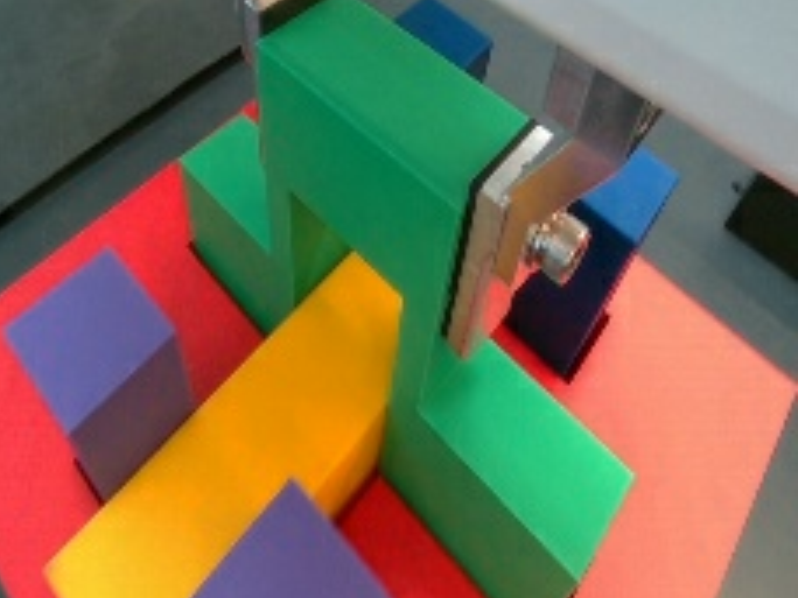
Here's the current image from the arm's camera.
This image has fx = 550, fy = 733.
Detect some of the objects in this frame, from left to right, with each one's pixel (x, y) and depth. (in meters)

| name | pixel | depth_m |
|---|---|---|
| purple block | [106, 361] | 0.127 |
| blue block | [558, 323] | 0.187 |

